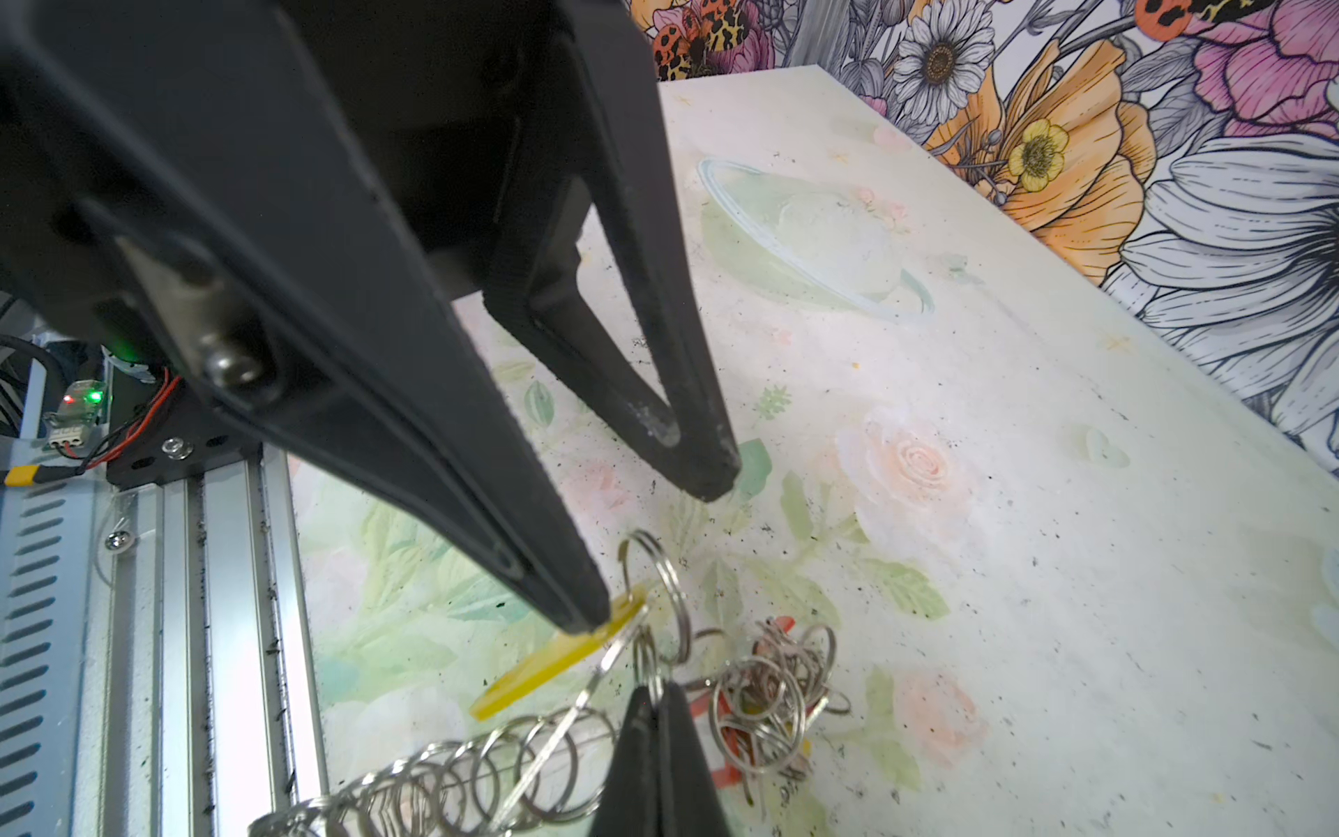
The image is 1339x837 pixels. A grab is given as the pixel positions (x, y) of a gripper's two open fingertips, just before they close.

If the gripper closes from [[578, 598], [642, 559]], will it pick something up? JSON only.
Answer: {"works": false, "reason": "slips"}

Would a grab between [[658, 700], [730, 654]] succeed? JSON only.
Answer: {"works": false, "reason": "slips"}

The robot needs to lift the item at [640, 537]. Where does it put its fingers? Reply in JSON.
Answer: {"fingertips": [[646, 601], [692, 568]]}

